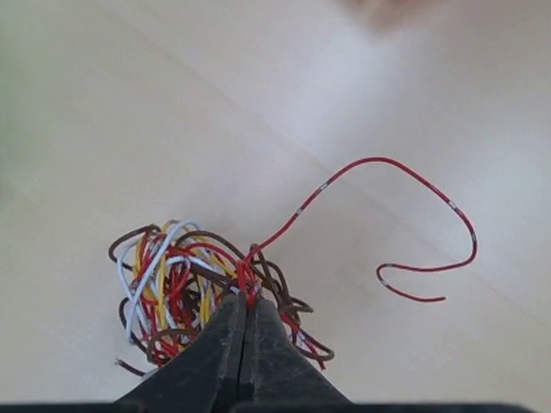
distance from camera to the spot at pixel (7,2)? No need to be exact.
Close to 26 cm.
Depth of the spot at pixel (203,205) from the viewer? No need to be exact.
Somewhere near 25 cm.
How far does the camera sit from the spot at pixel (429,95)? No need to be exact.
It's roughly 26 cm from the lens.
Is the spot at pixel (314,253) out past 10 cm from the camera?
yep
